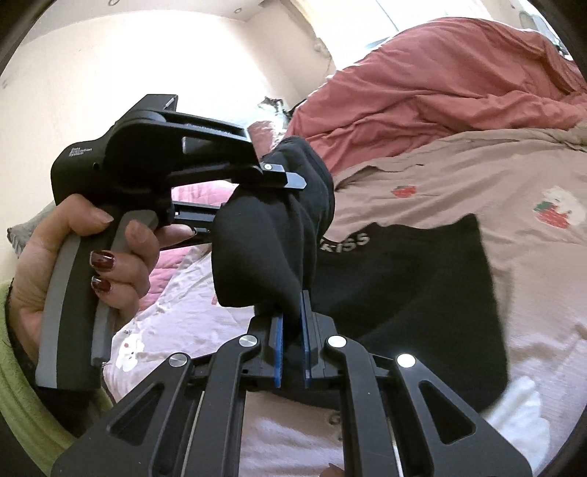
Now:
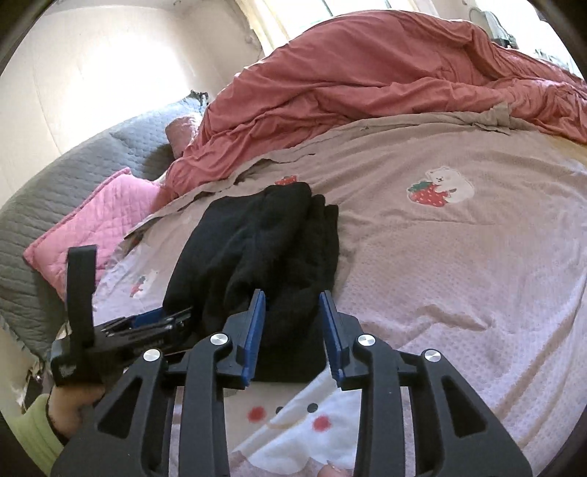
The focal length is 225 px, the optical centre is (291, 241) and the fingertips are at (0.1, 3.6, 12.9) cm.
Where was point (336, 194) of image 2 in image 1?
[465, 209]
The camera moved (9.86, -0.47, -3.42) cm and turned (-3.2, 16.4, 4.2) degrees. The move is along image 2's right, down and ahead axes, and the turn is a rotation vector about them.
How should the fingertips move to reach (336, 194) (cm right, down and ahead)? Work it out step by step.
Match in image 1: (465, 209)
Lens distortion: too large to triangulate
Depth by eye ≈ 34.1 cm
Right of the camera ≈ 7.0 cm
Down from the camera ≈ -7.3 cm
Offset = (right, down, depth) - fingertips = (7.0, -7.3, 34.1) - (0.1, 3.6, 12.9) = (6.9, -10.9, 21.2) cm
Would closing now pinch that exact spot? no
